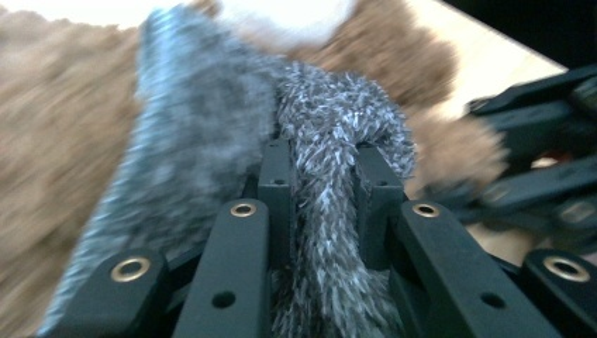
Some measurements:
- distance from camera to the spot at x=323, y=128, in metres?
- I'd estimate 0.10 metres.
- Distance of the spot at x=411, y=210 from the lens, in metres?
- The spot at x=411, y=210 sits about 0.07 metres away.
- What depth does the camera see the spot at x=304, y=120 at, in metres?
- That's 0.10 metres.
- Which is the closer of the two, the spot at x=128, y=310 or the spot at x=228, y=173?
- The spot at x=128, y=310 is nearer the lens.
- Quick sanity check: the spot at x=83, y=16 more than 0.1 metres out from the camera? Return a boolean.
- True
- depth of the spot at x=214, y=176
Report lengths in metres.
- 0.09 metres or so.
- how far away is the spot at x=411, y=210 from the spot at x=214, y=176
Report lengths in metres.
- The distance is about 0.06 metres.
